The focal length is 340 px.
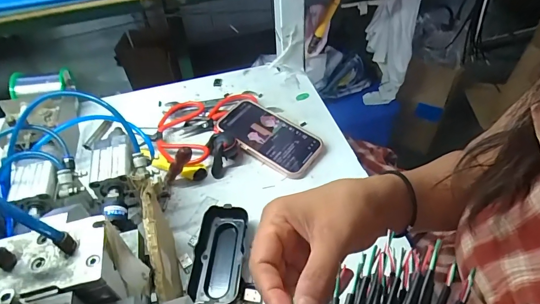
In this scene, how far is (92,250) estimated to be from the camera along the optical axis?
0.661 feet

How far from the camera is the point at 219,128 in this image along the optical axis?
0.507 m

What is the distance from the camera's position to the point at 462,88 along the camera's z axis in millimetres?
1147

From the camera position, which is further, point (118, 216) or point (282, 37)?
point (282, 37)

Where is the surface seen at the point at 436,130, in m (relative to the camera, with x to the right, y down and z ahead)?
(0.584, -0.076, 1.210)

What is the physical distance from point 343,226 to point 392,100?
36.75 inches

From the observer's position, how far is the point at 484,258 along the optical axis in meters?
0.248

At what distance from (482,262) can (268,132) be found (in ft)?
1.017

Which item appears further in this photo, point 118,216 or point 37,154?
point 37,154

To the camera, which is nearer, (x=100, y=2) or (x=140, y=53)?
(x=100, y=2)

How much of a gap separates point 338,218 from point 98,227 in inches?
5.89

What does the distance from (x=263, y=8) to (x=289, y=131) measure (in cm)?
44.8

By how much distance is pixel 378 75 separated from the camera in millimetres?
1164

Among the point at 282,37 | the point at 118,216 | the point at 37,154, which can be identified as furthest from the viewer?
the point at 282,37

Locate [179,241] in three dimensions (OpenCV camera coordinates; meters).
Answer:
(-0.106, 0.105, 0.412)

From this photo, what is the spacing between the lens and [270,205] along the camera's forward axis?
0.811ft

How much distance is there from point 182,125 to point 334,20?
0.534 m

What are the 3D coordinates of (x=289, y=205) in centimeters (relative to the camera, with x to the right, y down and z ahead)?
(1.3, 3.7, 24.0)

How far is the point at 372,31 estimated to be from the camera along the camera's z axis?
0.954 m

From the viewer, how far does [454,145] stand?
3.987ft

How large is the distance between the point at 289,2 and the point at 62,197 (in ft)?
1.342

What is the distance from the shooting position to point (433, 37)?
1.122 metres

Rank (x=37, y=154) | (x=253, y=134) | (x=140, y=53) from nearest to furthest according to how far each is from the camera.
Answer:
1. (x=37, y=154)
2. (x=253, y=134)
3. (x=140, y=53)
